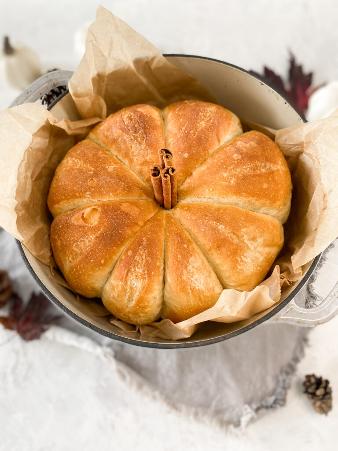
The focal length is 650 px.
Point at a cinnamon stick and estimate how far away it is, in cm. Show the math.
Position in the image: (156, 182)
Edges: (154, 164), (160, 205)
Apparent span = √((160 - 154)² + (205 - 164)²) = 41 px
Actual span ≈ 3.2 cm
Depth = focal length × actual span / apparent span = 650 × 3.2 / 41 = 50.7 cm
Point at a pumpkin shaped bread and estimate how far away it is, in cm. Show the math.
Position in the image: (179, 236)
Edges: (51, 246), (289, 172)
Apparent span = √((289 - 51)² + (246 - 172)²) = 249 px
Actual span ≈ 20.9 cm
Depth = focal length × actual span / apparent span = 650 × 20.9 / 249 = 54.6 cm
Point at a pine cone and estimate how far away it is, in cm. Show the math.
Position in the image: (318, 393)
Edges: (310, 374), (327, 412)
Apparent span = √((327 - 310)² + (412 - 374)²) = 42 px
Actual span ≈ 4.3 cm
Depth = focal length × actual span / apparent span = 650 × 4.3 / 42 = 66.5 cm
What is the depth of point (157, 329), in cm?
55.1
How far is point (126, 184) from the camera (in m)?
0.546
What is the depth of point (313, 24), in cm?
78.6
